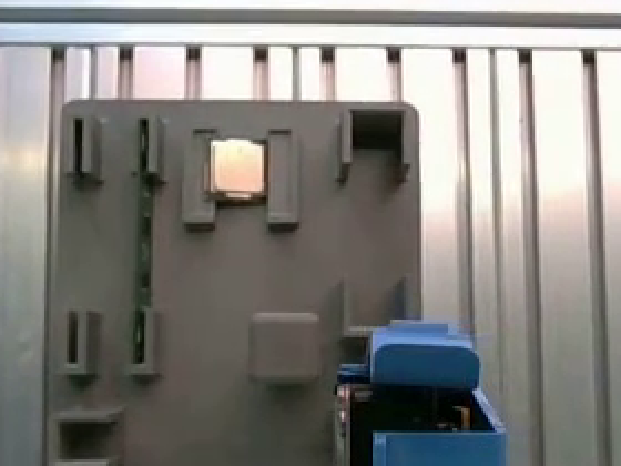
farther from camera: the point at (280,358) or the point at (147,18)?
point at (147,18)
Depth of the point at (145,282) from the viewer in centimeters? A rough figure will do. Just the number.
49
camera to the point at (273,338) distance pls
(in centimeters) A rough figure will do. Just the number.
36
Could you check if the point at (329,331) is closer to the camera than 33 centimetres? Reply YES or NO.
NO
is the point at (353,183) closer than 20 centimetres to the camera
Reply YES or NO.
NO
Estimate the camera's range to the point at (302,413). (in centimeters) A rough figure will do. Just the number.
49
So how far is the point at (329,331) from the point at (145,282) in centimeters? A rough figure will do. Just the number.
11
